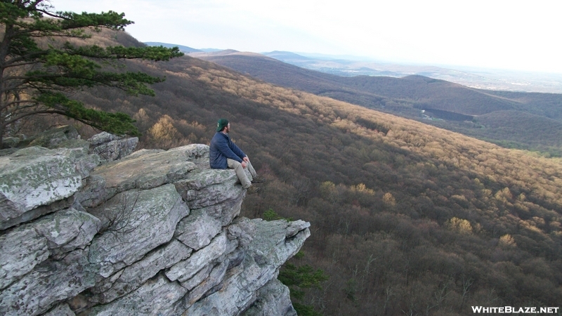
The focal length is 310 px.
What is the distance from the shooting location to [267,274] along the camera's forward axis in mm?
9914

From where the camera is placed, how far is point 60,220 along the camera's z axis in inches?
214

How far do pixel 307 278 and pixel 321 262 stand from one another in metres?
13.8

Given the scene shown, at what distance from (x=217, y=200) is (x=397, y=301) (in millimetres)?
21273

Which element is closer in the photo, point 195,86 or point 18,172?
point 18,172

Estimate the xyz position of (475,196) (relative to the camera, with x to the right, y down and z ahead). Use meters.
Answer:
(31.77, 6.24, 50.09)

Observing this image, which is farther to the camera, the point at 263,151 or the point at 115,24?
the point at 263,151

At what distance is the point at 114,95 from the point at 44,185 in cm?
3668

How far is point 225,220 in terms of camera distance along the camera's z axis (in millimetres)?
8516

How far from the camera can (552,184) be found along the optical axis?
6353 centimetres

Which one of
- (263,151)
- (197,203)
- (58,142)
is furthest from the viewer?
(263,151)

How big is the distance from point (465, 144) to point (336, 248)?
66549 mm

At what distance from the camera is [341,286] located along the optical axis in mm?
22734

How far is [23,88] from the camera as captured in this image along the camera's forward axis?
8453mm

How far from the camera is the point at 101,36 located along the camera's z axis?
65.1 m

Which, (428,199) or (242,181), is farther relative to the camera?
(428,199)

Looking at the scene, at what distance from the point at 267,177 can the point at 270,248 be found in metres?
24.3

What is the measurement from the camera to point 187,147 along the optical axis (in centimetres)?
1008

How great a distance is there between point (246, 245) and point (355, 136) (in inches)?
2355

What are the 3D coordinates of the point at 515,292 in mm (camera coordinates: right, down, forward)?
(21346, 12221, 27922)

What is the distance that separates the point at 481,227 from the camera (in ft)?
132

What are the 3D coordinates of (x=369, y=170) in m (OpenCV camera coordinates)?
(14.24, 1.97, 49.25)

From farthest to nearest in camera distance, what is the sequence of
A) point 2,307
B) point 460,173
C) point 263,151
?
point 460,173
point 263,151
point 2,307
